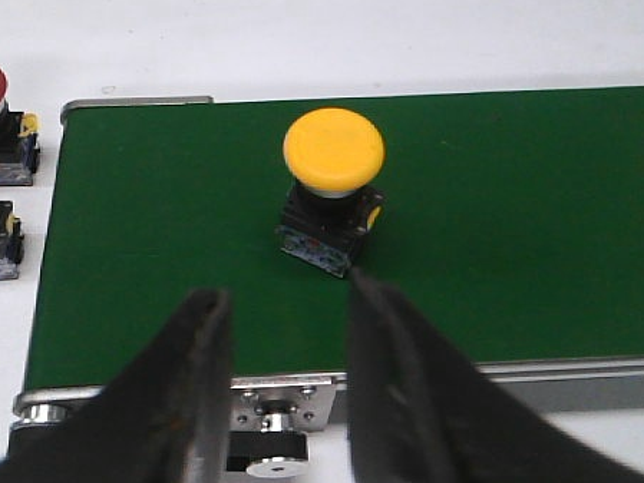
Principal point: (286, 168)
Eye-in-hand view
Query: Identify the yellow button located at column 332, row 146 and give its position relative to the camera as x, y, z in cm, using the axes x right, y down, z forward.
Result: (1.7, -0.8, 26.4)
